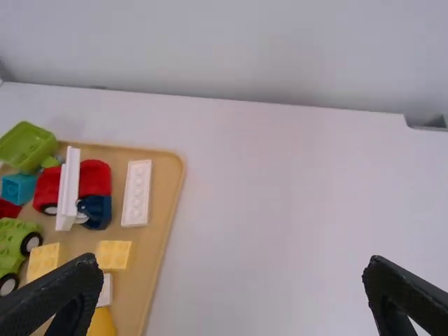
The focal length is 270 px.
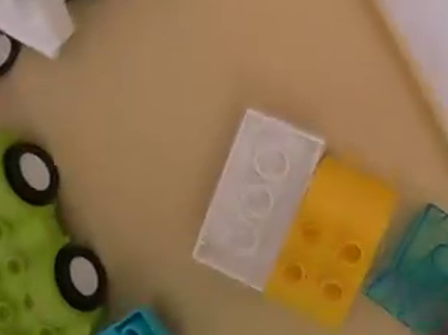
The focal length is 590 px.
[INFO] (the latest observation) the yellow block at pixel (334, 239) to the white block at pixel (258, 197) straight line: 3.4 centimetres
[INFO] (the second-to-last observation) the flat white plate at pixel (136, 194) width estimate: 3.5 centimetres
